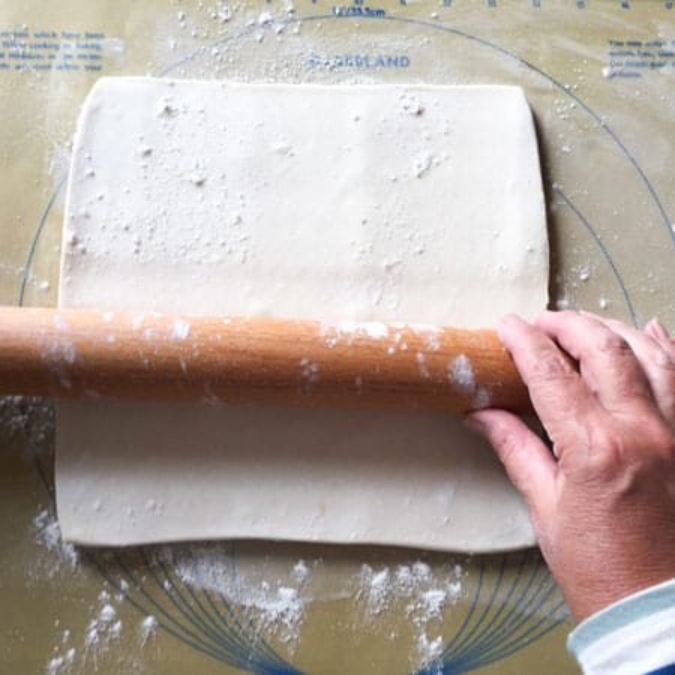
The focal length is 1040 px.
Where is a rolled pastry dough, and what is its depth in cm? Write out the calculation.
Position in the image: (299, 258)
Endpoints: (209, 537), (375, 87)
Span in pixels = √((375 − 209)² + (537 − 87)²) = 480 px
True span ≈ 24.0 cm
Depth = focal length × true span / span in pixels = 1040 × 24.0 / 480 = 52.0 cm
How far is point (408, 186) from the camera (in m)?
0.532
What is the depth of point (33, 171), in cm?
54.6
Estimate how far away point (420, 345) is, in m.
0.480
